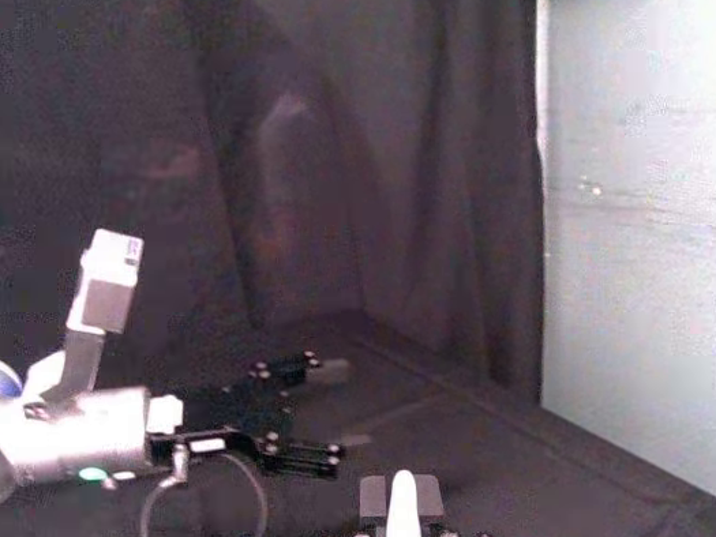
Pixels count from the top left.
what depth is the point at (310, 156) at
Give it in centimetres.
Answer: 82.8 cm
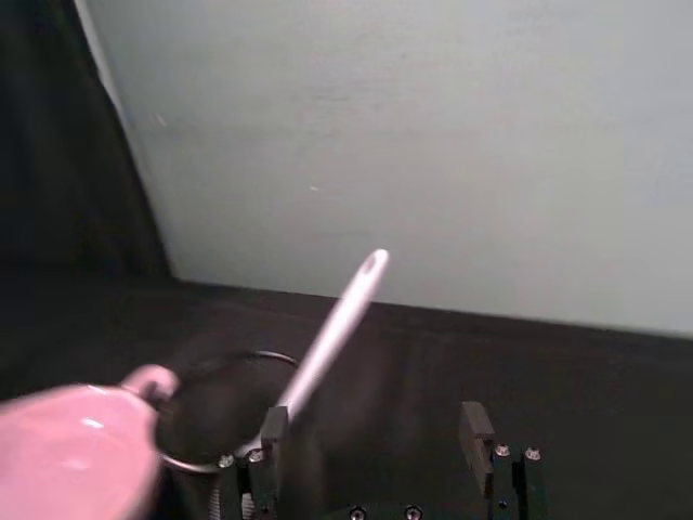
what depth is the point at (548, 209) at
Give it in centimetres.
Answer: 68.4 cm
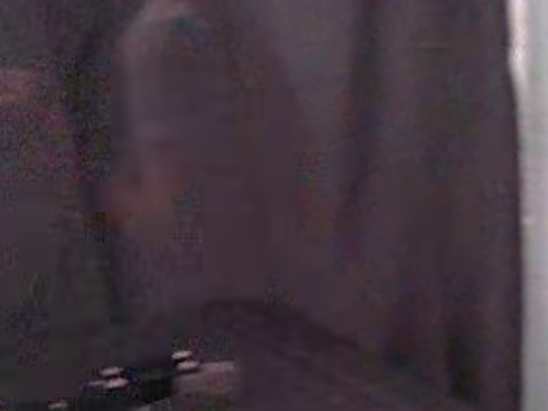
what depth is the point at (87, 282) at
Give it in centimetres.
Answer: 85.4 cm
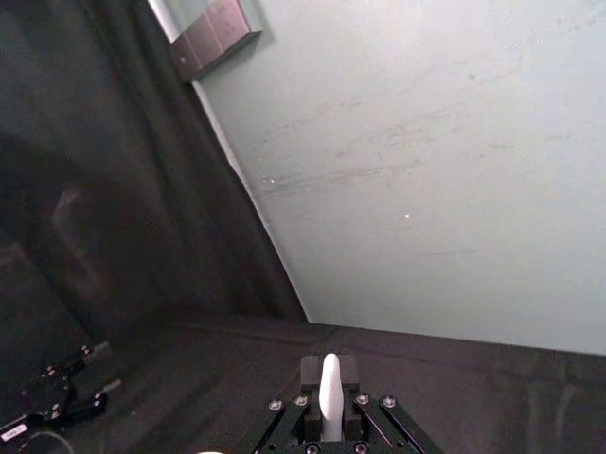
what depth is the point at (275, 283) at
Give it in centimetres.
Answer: 101.9 cm
